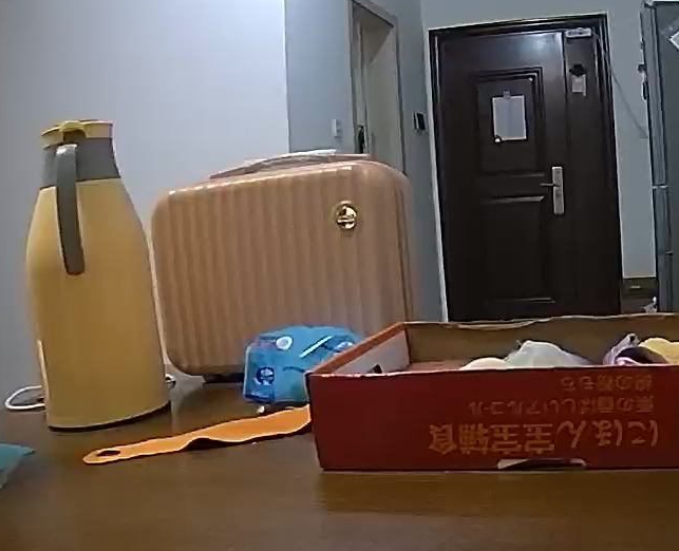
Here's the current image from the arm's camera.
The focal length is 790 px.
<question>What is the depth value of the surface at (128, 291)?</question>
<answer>31.3 inches or so.</answer>
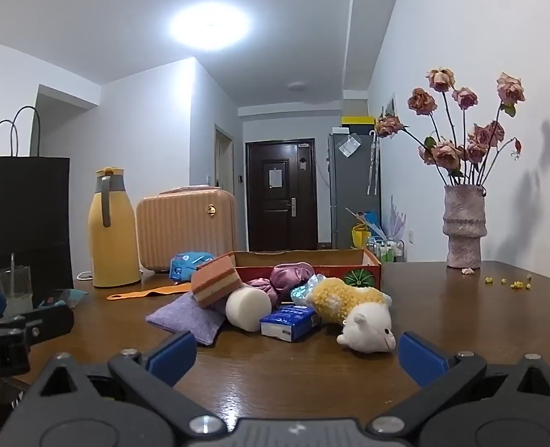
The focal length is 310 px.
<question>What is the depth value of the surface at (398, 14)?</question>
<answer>72.2 inches or so.</answer>
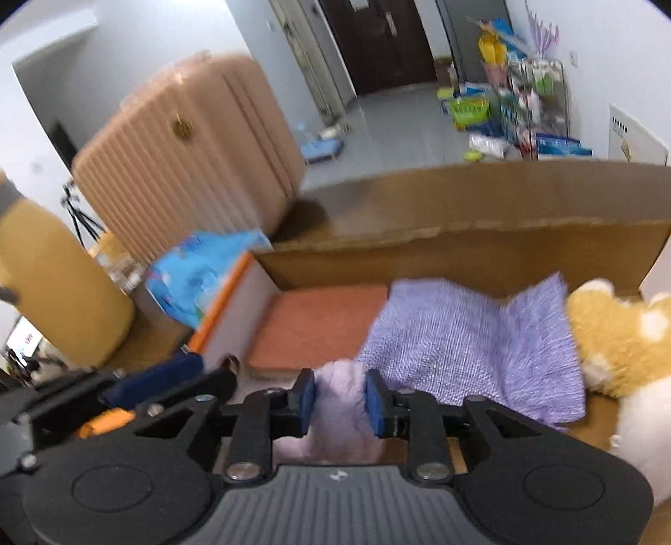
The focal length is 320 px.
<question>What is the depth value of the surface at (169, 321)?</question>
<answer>14.1 inches or so.</answer>
